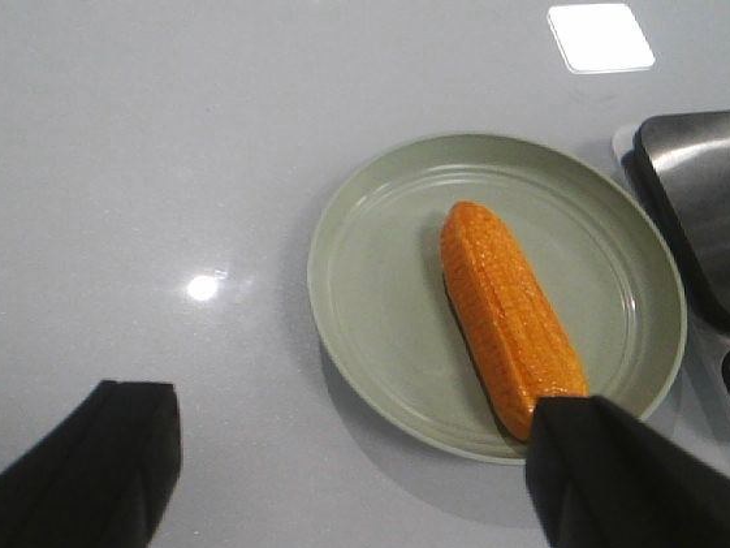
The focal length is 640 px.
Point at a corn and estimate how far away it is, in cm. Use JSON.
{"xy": [509, 314], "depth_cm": 30.6}
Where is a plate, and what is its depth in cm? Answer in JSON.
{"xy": [375, 281], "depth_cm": 34.9}
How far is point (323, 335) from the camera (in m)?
0.309
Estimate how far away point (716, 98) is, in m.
0.453
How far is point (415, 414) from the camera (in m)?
0.313
